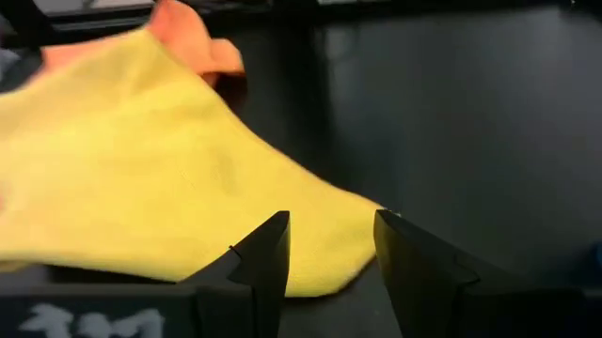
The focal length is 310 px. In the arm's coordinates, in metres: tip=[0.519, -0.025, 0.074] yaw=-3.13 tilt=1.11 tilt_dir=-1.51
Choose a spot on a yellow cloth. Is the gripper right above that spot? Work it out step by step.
Yellow cloth: at (143, 179)
Where the gripper would land: (335, 300)
Gap right in the image ≈ -0.121 m
Gap up in the image ≈ 0.071 m
Image right, in the arm's axes = (cos(yaw), sin(yaw)) = (cos(-3.13), sin(-3.13)) = (-1.000, -0.012)
Image up, in the arm's axes = (-sin(yaw), cos(yaw)) = (0.012, -1.000)
Move = gap right × image right + gap up × image up = -0.121 × (-1.000, -0.012) + 0.071 × (0.012, -1.000) = (0.122, -0.070) m
New position = tip + move = (0.519, -0.025) + (0.122, -0.070) = (0.641, -0.095) m
Distance to move = √(0.122² + (-0.070)²) = 0.141 m
Lined up (within 0.02 m)? 0.141 ≥ 0.02, so no
